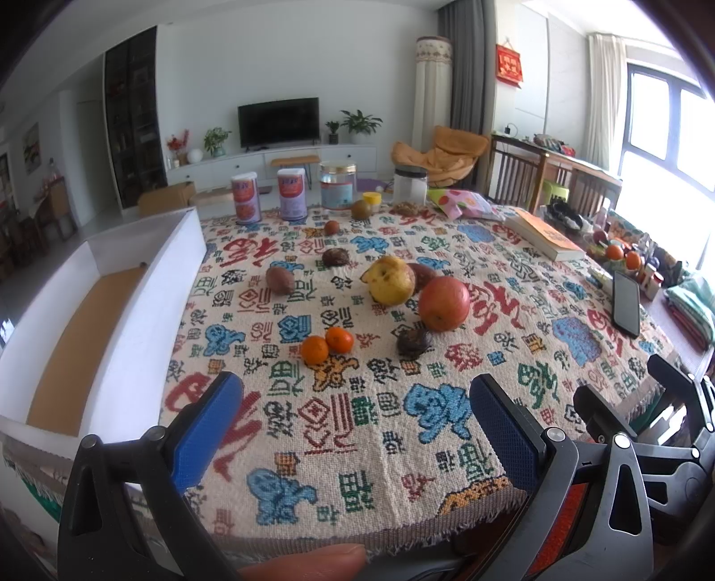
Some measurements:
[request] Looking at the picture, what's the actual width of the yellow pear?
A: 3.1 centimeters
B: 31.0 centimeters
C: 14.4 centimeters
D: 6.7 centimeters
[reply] D
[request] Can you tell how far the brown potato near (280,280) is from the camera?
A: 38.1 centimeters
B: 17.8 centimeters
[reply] A
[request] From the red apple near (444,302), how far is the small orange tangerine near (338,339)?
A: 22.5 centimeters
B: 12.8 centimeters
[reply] B
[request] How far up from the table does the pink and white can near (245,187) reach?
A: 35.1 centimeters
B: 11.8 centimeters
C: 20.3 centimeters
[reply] B
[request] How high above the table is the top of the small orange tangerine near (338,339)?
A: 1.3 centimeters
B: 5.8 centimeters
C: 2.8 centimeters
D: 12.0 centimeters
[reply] C
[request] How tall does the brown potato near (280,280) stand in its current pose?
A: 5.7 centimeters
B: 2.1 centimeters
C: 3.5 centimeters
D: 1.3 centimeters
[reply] C
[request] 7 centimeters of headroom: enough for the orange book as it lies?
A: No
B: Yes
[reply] B
